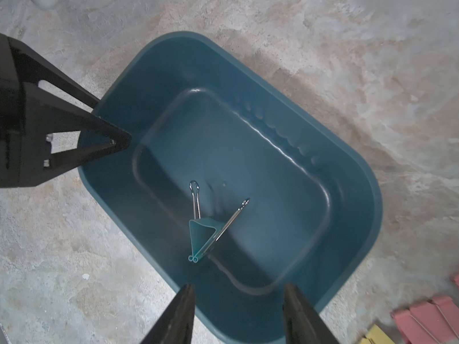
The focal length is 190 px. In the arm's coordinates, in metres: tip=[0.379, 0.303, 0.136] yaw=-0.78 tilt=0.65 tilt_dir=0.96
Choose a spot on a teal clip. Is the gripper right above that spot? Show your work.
Teal clip: pixel (203, 225)
Spot straight below the gripper: (253, 253)
Offset right in the image: about -0.041 m
Offset up in the image: about 0.029 m
Image right, in the arm's axes = (cos(yaw), sin(yaw)) = (cos(-0.78), sin(-0.78)) = (0.711, -0.703)
Image up, in the arm's axes = (-sin(yaw), cos(yaw)) = (0.703, 0.711)
Move = offset right * image right + offset up * image up = -0.041 * (0.711, -0.703) + 0.029 * (0.703, 0.711) = (-0.009, 0.049) m
New position = tip + move = (0.379, 0.303) + (-0.009, 0.049) = (0.370, 0.352) m
Length of the move = sqrt((-0.009)^2 + 0.049^2) = 0.050 m
Lined up (within 0.02 m)? 0.050 >= 0.02, so no
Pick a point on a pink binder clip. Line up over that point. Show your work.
Pink binder clip: pixel (433, 323)
Spot straight below the gripper: (253, 253)
Offset right in the image: about 0.155 m
Offset up in the image: about -0.048 m
Image right, in the arm's axes = (cos(yaw), sin(yaw)) = (cos(-0.78), sin(-0.78)) = (0.711, -0.703)
Image up, in the arm's axes = (-sin(yaw), cos(yaw)) = (0.703, 0.711)
Move = offset right * image right + offset up * image up = 0.155 * (0.711, -0.703) + (-0.048) * (0.703, 0.711) = (0.076, -0.143) m
New position = tip + move = (0.379, 0.303) + (0.076, -0.143) = (0.455, 0.160) m
Length of the move = sqrt(0.076^2 + (-0.143)^2) = 0.162 m
Lined up before the move (within 0.02 m)? 0.162 >= 0.02, so no
